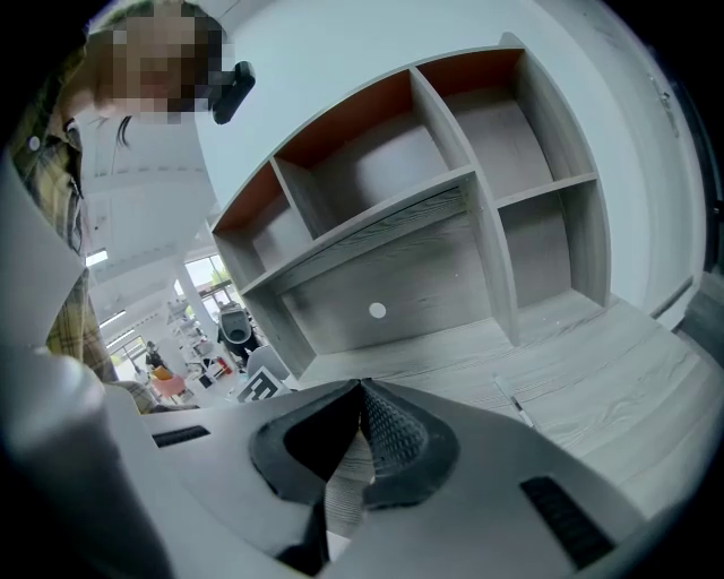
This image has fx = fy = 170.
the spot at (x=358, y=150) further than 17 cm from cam yes
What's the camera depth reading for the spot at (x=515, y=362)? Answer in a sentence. From the viewpoint of this photo, the spot at (x=515, y=362) is 24.1 cm away.
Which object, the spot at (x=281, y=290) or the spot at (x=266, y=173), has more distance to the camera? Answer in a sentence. Of the spot at (x=281, y=290) and the spot at (x=266, y=173), the one with the larger depth is the spot at (x=281, y=290).
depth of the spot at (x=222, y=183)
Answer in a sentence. Measured from the camera, the spot at (x=222, y=183) is 45.9 cm away.
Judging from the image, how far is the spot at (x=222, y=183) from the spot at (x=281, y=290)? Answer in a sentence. Going straight from the spot at (x=222, y=183) to the spot at (x=281, y=290) covers 47.4 cm.
